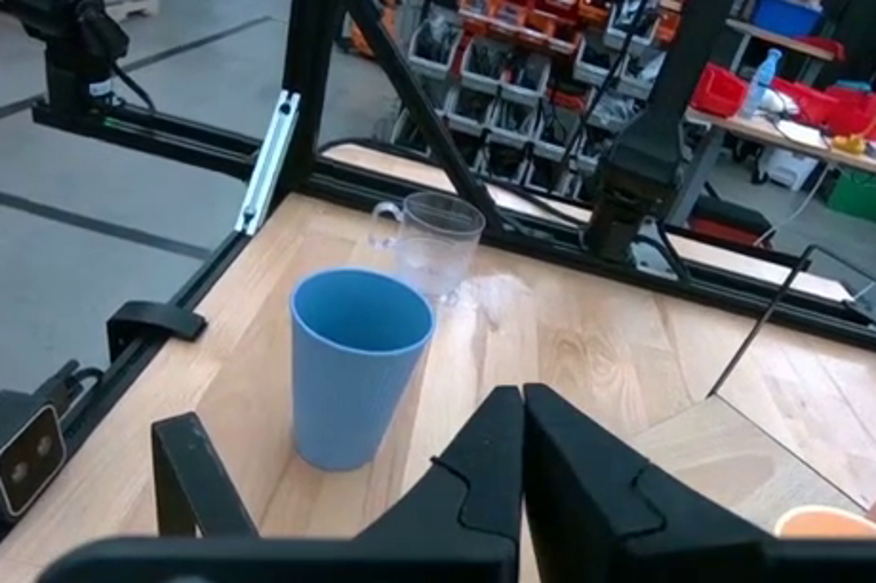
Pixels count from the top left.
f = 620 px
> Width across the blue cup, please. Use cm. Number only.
6.8
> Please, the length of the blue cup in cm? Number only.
12.0
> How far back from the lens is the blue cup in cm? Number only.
32.0
